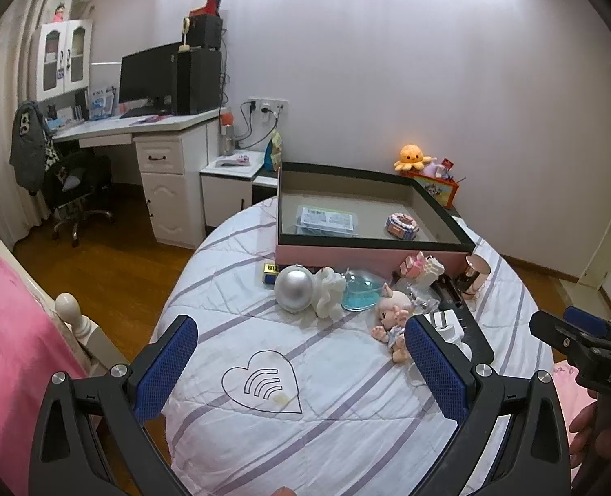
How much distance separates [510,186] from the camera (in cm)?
129.6

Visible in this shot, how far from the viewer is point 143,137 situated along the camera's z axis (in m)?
0.933

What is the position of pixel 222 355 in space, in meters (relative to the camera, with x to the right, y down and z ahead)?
(-0.073, 0.095, 0.200)

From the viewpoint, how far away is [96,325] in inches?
16.91

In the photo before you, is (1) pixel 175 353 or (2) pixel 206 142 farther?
(2) pixel 206 142

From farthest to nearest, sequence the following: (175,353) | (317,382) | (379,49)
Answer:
1. (379,49)
2. (317,382)
3. (175,353)

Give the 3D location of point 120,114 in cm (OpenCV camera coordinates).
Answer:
(-137.4, -99.6, 130.2)

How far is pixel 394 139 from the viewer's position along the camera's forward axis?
1.311 m

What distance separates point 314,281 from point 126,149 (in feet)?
6.979

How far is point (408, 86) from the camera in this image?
1109mm

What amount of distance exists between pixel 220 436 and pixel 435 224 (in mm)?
432

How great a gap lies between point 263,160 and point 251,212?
1066 mm

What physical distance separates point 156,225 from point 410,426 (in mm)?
1476

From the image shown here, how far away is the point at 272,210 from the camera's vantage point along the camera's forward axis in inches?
16.15

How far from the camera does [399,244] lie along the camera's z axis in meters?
0.285

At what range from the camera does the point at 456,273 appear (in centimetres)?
31.1

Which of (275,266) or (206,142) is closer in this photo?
(275,266)

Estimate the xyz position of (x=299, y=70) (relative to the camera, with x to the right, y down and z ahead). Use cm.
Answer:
(-2.8, -99.0, 114.9)

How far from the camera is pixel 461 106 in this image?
3.619 feet

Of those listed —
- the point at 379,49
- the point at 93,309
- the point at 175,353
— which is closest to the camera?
the point at 175,353

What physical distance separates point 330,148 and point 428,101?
2.203 feet

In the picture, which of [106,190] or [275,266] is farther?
[106,190]

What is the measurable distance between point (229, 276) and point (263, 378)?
126 millimetres
